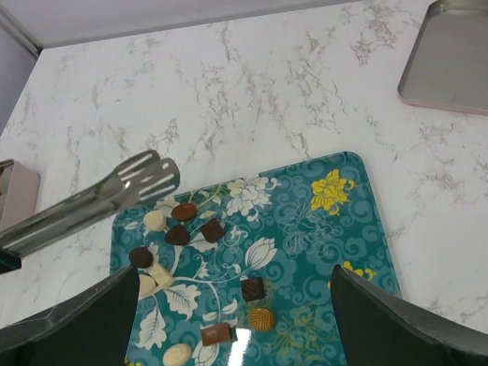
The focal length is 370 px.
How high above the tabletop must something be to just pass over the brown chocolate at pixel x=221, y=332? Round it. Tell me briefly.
It reaches 0.02 m.
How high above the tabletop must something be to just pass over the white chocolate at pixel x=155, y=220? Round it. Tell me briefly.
Its top is 0.02 m up.
